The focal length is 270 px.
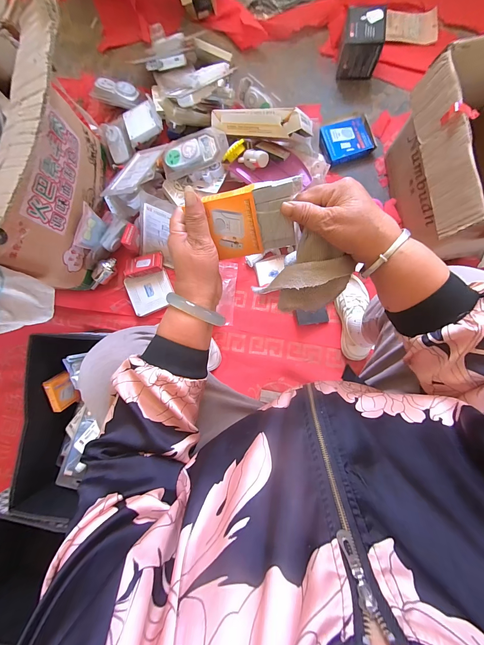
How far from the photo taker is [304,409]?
29.1 centimetres

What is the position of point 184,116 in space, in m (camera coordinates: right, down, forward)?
(-0.167, -0.599, 0.762)

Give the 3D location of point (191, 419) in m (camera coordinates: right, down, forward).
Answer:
(-0.060, 0.114, 0.326)

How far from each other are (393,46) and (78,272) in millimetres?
1211

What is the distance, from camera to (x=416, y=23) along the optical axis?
0.83m

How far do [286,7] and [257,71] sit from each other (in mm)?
246

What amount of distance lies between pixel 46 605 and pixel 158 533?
0.248ft

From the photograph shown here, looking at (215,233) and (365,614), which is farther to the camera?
(215,233)

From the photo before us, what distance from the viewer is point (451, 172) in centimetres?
51.7

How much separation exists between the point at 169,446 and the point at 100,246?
2.272ft

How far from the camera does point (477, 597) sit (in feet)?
0.42

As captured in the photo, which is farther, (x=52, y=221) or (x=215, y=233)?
(x=52, y=221)

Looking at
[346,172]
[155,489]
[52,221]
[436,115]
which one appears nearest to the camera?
[155,489]

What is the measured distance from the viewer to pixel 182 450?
0.30 m

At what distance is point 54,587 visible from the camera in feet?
0.61

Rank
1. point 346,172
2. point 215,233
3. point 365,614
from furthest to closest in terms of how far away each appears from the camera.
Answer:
1. point 346,172
2. point 215,233
3. point 365,614

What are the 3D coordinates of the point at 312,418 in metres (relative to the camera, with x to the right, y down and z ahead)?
(0.071, 0.096, 0.274)

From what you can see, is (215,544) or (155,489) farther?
(155,489)

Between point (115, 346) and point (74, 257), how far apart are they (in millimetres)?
519

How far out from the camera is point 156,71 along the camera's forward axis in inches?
32.51

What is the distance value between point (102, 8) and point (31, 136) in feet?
3.15

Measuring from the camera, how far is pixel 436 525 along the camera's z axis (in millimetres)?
158

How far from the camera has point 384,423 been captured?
9.97 inches
